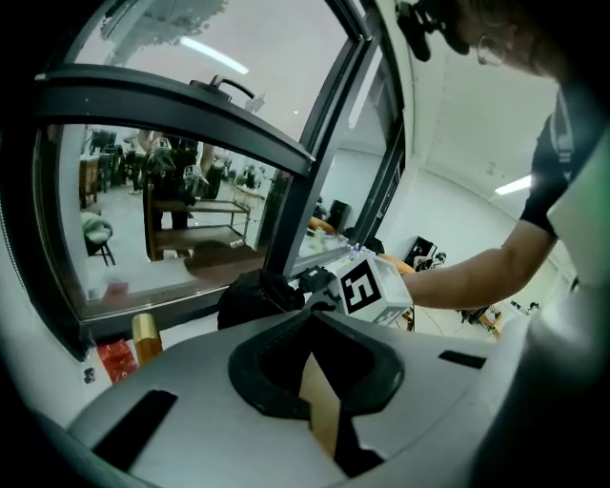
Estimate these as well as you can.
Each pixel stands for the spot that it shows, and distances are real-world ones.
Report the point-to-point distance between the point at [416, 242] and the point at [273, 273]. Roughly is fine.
I'd say 341 centimetres.
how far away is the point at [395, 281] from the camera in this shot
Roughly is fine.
Roughly 16 centimetres.
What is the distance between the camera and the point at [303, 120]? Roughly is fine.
Its depth is about 48 centimetres.
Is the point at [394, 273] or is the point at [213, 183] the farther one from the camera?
That would be the point at [213, 183].
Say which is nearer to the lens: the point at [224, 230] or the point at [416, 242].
The point at [224, 230] is closer to the camera.
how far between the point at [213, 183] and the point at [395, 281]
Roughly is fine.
It comes to 57 centimetres.
